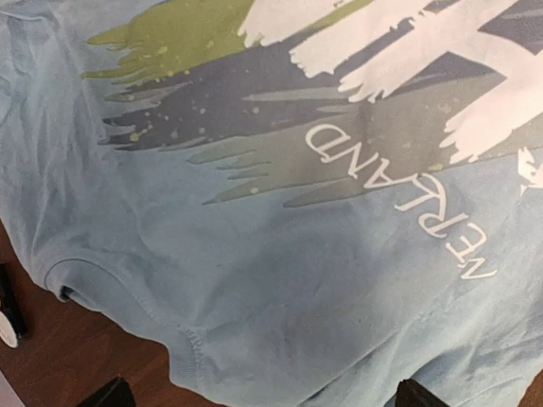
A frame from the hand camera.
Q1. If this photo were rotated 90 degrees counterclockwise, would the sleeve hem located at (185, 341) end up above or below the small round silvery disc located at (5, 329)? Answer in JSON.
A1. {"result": "above"}

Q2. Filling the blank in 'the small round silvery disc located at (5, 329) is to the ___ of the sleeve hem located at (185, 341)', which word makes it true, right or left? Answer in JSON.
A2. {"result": "left"}

